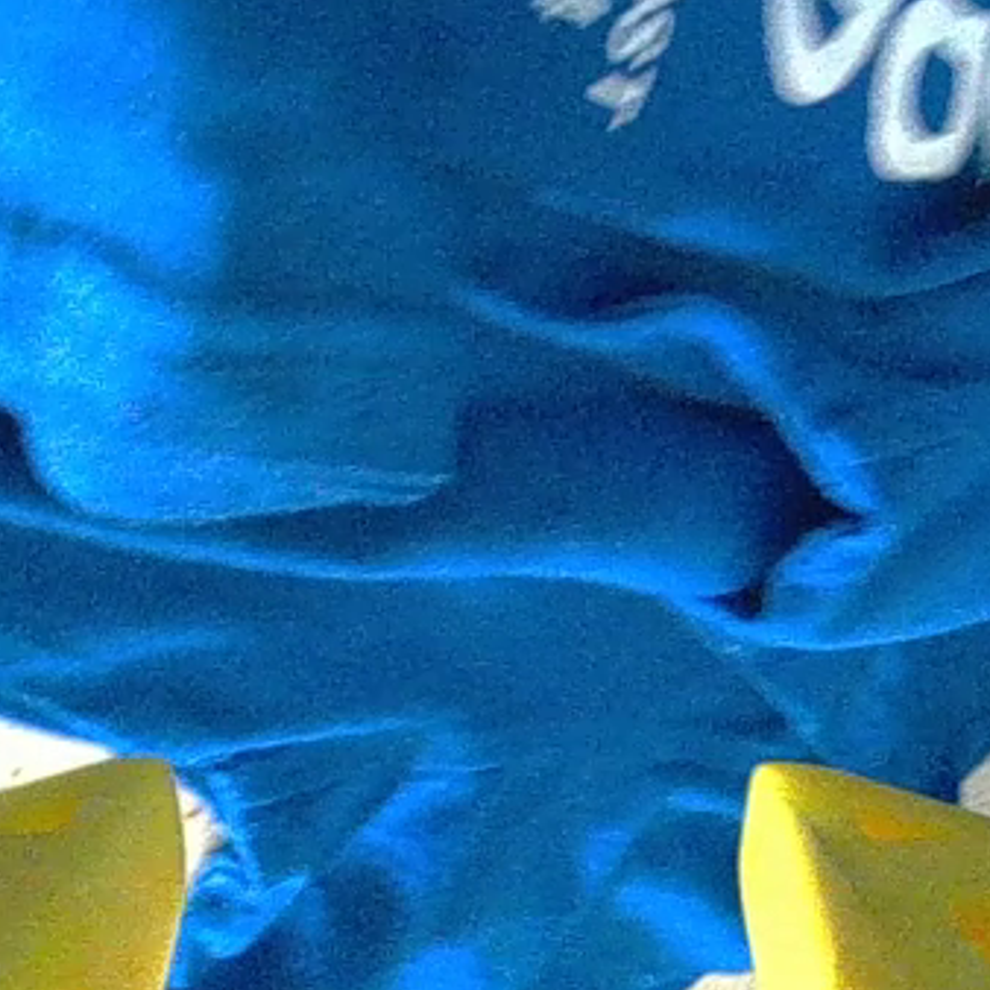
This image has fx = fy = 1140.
(1) The blue cloth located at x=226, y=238 is how far from the camera? Use a full sentence.
Solution: The distance from the camera to the blue cloth is 3.6 inches.
(2) How far to the left or right of where the gripper is pointing is the blue cloth? Use a full sentence.
Solution: For the fingers to line up with the blue cloth, the hand should shift 0.8 inches left.
(3) Up or down from the gripper's aim in the wrist cam: how far to the blue cloth? Use a full sentence.
Solution: Measured in the wrist cam image, the blue cloth's vertical distance from the end effector's aim line is 1.7 inches up.
